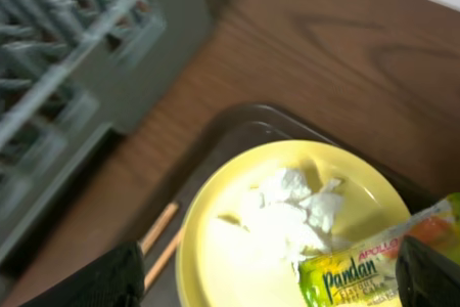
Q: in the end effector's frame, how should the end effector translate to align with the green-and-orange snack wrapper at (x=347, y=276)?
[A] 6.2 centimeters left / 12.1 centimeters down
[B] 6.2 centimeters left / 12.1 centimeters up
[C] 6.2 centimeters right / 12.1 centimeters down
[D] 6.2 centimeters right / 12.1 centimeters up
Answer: [C]
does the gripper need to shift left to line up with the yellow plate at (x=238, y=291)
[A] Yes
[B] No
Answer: [A]
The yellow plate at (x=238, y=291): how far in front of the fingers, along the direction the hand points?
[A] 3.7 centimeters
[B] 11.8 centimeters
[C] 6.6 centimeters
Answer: [B]
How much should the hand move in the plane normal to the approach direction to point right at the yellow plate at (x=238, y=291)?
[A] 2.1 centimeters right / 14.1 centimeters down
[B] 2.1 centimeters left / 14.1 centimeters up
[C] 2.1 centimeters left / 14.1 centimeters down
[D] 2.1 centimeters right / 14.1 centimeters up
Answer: [C]
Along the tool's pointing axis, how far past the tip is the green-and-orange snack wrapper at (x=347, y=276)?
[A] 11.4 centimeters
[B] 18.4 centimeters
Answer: [A]
